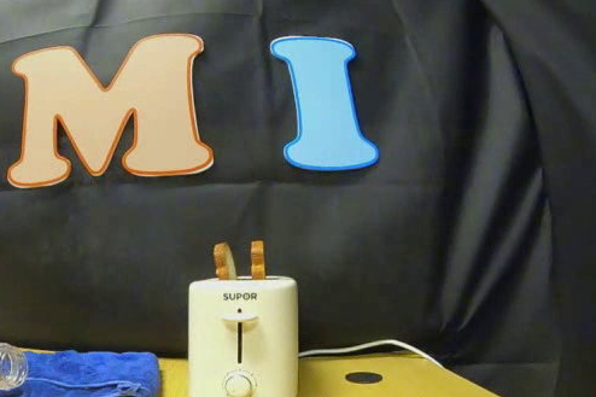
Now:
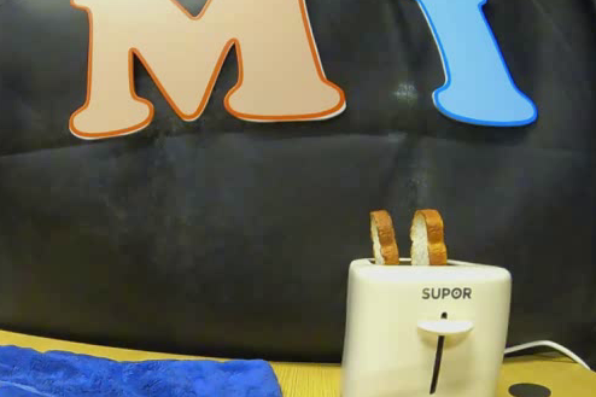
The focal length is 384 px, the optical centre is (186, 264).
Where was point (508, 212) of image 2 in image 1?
[343, 239]
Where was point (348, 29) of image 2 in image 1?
[225, 94]
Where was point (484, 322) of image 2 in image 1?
[273, 315]
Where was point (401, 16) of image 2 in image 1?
[270, 79]
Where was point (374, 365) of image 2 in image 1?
[204, 346]
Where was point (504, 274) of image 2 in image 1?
[291, 283]
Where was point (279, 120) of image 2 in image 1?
[162, 174]
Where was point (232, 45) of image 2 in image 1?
[131, 113]
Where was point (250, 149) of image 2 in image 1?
[141, 196]
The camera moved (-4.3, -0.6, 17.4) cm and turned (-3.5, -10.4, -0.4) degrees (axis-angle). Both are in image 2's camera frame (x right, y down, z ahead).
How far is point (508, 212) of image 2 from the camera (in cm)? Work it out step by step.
In image 1: (343, 239)
Lens distortion: too large to triangulate
Depth ≈ 35.4 cm
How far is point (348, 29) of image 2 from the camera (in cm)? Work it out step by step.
In image 1: (225, 94)
Lens distortion: too large to triangulate
Depth ≈ 38.7 cm
